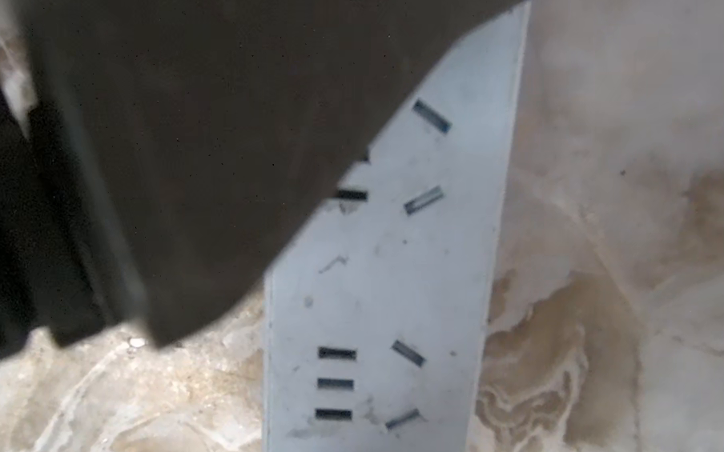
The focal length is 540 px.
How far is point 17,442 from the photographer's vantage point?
13.0 cm

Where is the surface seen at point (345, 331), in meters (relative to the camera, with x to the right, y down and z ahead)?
(-0.003, 0.019, 0.098)

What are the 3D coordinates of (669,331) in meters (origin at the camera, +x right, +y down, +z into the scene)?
(0.076, 0.026, 0.138)

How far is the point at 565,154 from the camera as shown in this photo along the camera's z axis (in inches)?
5.12

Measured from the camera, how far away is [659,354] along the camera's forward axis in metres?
0.138

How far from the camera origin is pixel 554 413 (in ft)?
0.455

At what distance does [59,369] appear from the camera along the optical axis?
0.128 m

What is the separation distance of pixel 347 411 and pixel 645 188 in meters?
0.086

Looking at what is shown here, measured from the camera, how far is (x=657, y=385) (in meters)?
0.140

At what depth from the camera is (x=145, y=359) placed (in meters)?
0.129

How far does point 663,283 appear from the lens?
0.445 feet

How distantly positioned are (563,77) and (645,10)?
2.0 cm

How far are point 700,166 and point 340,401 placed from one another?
98mm

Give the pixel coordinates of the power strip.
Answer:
[395,311]
